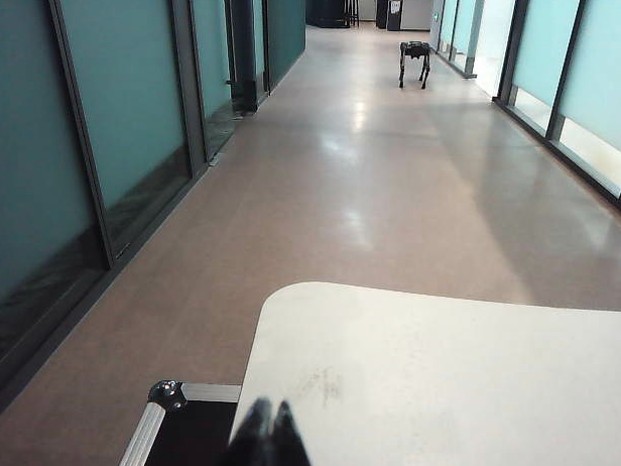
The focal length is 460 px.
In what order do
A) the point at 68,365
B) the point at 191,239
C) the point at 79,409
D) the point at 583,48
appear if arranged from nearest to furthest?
the point at 79,409, the point at 68,365, the point at 191,239, the point at 583,48

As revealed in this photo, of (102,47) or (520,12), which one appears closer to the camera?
(102,47)

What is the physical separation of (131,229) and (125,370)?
0.818m

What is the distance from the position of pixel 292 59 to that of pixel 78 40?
4.816 metres

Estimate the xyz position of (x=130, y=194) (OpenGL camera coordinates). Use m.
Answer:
(-0.814, 0.176, -2.091)

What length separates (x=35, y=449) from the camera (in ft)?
3.975

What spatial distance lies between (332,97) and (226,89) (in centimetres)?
169.5

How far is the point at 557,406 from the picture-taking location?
11.99 inches

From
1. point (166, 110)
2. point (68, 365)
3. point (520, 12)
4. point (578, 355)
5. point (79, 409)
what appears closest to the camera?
point (578, 355)

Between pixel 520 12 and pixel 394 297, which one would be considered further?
pixel 520 12

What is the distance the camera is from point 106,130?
185.3 centimetres

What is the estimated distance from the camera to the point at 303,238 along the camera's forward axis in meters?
2.243

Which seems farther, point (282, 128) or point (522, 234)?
point (282, 128)

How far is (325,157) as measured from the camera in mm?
3301

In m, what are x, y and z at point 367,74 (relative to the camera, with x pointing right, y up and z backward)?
(0.737, 2.053, -5.935)

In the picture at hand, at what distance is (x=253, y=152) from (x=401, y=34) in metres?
5.680

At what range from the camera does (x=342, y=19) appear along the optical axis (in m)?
7.735

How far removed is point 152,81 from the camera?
2245mm

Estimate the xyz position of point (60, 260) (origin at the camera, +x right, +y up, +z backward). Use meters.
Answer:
(-0.860, -0.096, -1.599)

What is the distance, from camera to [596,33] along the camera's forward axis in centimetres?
296.7

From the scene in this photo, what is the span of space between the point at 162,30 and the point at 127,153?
0.724m

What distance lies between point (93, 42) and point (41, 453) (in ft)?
4.567

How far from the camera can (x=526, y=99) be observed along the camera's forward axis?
425.7 centimetres
